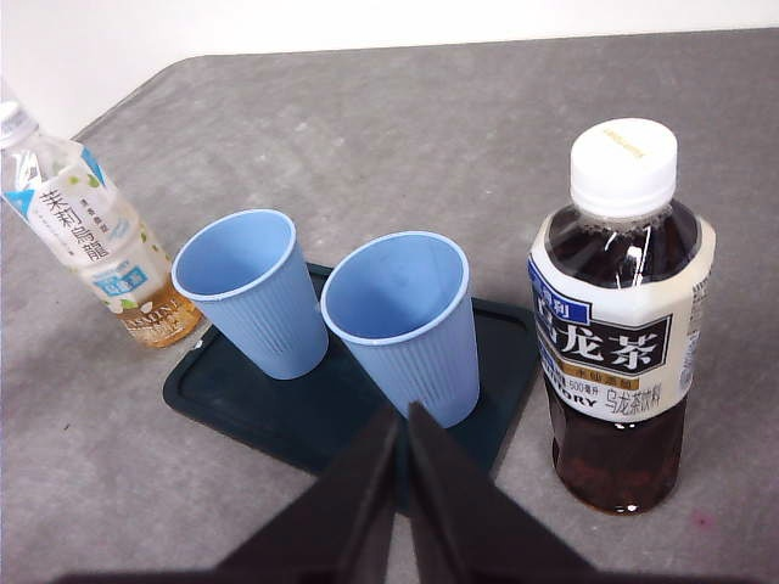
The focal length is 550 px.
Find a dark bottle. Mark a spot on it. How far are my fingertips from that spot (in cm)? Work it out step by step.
Where the fingertips would meet: at (403, 421), depth ≈ 12.3 cm
Dark bottle: at (617, 315), depth ≈ 18.7 cm
Ahead = object depth − fingertip depth = 18.7 − 12.3 = 6.4 cm
Right of the fingertips ≈ 7.3 cm
Down from the fingertips ≈ -2.1 cm
Total distance = √(ahead² + right² + down²) = √(6.4² + 7.3² + (-2.1)²) = 9.9 cm
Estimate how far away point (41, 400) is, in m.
0.460
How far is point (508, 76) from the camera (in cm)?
62.7
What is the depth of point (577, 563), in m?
0.067
